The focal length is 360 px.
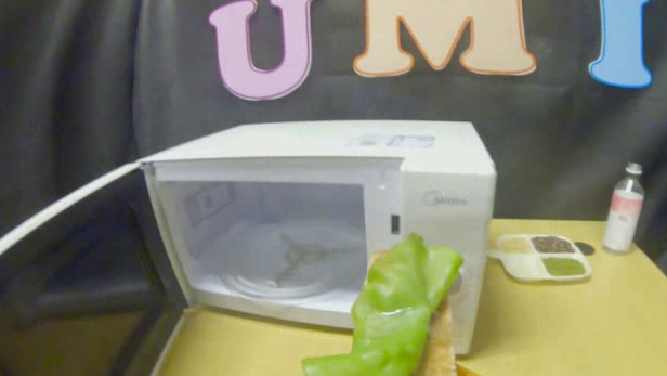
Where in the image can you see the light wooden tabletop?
(618, 368)

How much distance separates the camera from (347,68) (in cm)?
69.9

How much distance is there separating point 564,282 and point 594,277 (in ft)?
0.22

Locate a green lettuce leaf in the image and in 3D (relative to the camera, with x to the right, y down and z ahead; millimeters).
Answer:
(402,368), at (19, 62, 91)

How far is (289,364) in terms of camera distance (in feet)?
1.22

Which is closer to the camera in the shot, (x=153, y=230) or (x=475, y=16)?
(x=153, y=230)

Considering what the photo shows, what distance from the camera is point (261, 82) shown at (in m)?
0.76

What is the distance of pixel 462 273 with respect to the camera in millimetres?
307

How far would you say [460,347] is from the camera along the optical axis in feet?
1.13

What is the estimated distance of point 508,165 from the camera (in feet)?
2.18

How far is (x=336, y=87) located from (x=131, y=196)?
1.624 feet

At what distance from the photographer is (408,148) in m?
0.35

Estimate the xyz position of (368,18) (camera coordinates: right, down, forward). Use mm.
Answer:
(54, -401, 647)

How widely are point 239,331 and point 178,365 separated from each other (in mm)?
110

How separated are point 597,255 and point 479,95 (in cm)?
43.6

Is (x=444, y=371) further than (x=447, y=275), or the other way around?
(x=447, y=275)

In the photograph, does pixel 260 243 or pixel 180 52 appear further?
pixel 180 52

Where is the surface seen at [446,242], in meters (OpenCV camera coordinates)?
(0.102, 0.056, 0.301)

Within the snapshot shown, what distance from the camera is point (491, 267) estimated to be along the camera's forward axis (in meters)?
0.54
